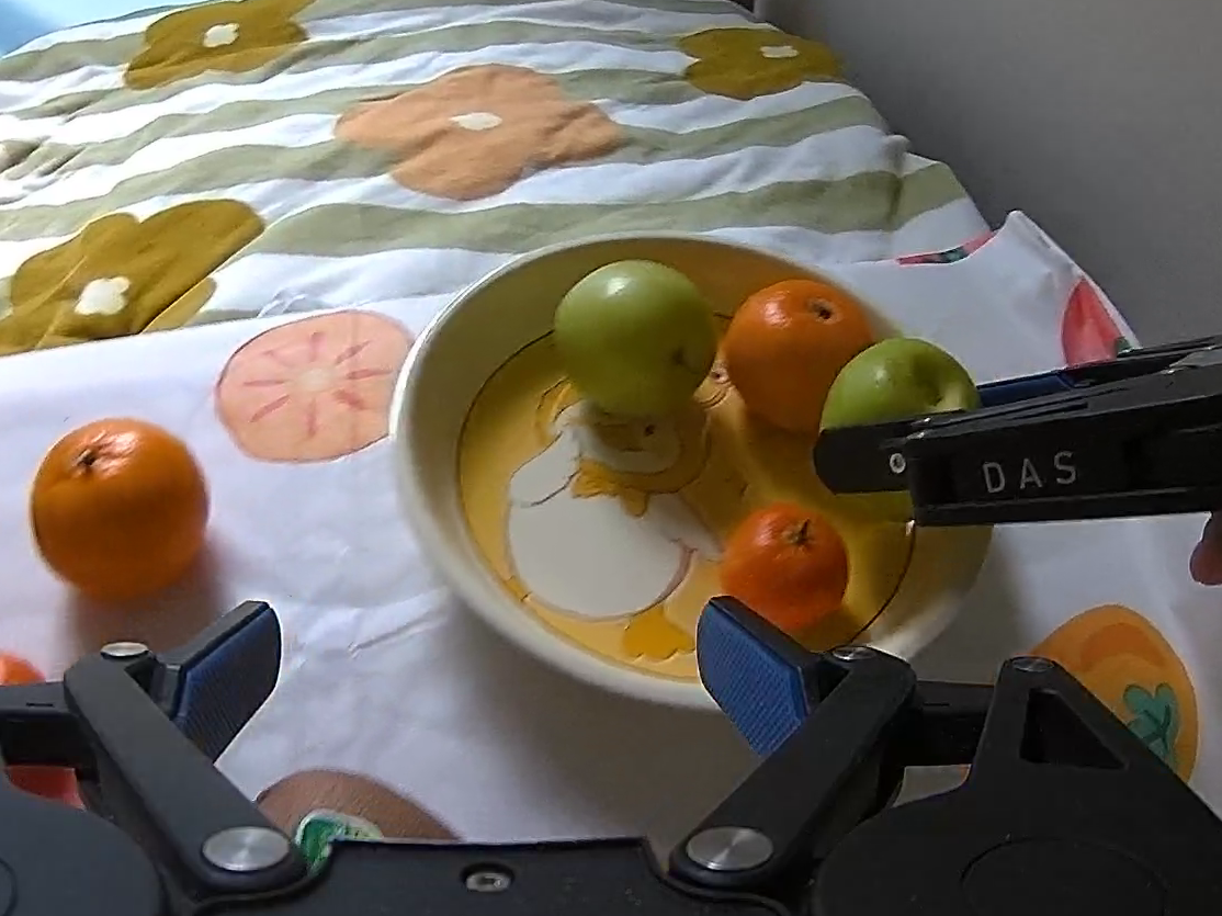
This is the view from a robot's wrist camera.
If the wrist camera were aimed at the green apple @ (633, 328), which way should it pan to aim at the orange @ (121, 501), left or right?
left
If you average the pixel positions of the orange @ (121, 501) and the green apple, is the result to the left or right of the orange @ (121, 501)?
right
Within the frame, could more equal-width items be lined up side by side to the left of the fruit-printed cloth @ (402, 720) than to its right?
no
